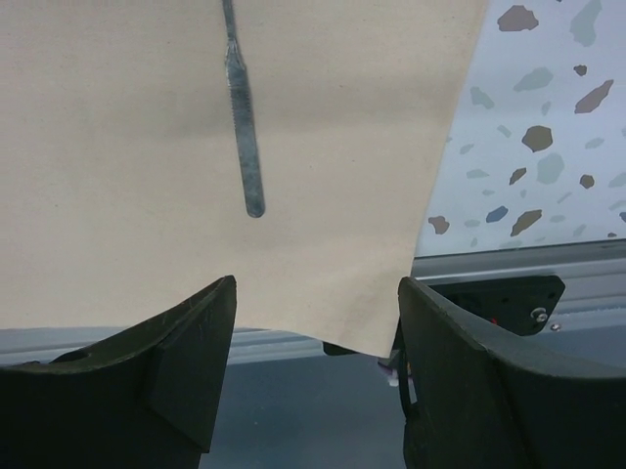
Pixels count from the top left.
Question: Give me the fingertip distance to the thin silver instrument at (236, 68).
Answer: About 11.6 centimeters.

